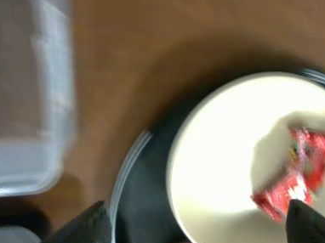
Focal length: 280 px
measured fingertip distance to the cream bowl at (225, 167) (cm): 22.9
